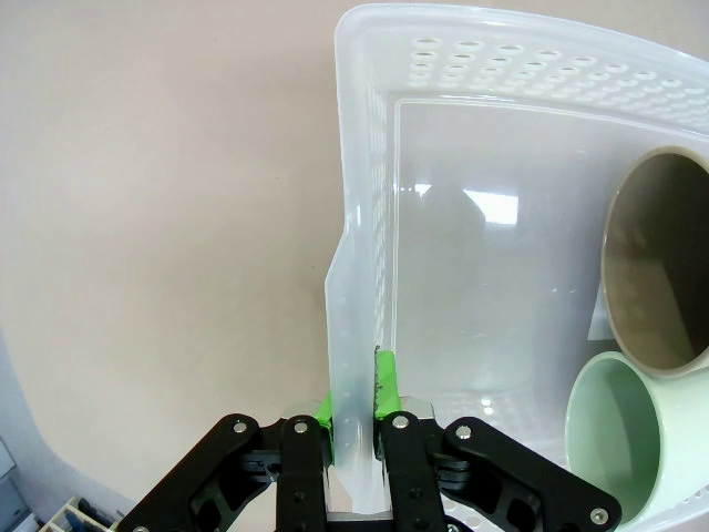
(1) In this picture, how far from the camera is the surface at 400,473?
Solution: 8.6 cm.
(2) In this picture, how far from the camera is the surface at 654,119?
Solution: 15.9 cm.
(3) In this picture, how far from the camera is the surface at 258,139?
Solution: 21.1 cm.
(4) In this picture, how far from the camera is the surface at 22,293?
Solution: 30.7 cm.
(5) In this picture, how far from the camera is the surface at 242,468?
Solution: 9.6 cm.
